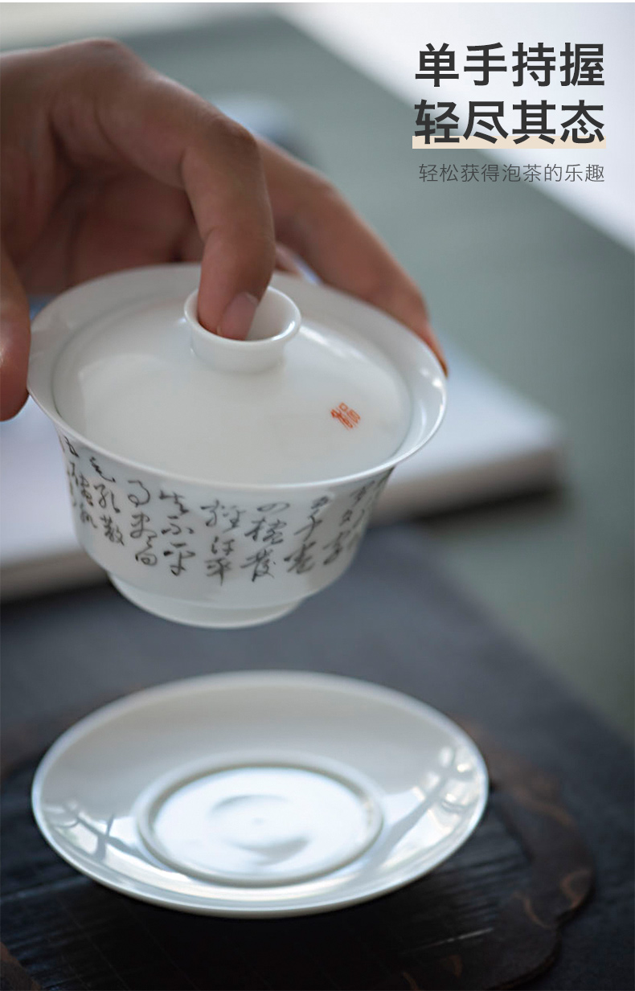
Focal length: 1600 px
3D distance between the white saucer at pixel (259, 794) and the point at (108, 241):
179 mm
the white saucer/the white porcelain gaiwan farther from lens:
The white saucer
the gaiwan lid camera distance:
358 mm
the gaiwan lid at pixel (231, 391) to the lid knob at pixel (258, 338) dist:
29 mm
larger camera distance the lid knob or the point at (192, 721):
The point at (192, 721)
depth to the point at (577, 624):
570 mm
